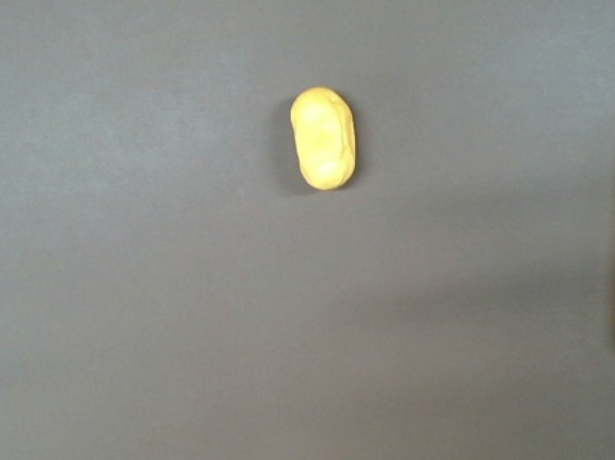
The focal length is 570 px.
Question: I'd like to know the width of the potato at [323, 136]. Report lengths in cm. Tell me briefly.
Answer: To grasp the potato at [323, 136], the gripper must open about 5.8 centimeters.

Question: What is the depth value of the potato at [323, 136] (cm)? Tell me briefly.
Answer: The potato at [323, 136] is at a depth of 51.2 centimeters.

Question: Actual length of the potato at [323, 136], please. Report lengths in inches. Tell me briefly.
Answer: Based on the photo, the length of the potato at [323, 136] is estimated at 3.6 inches.

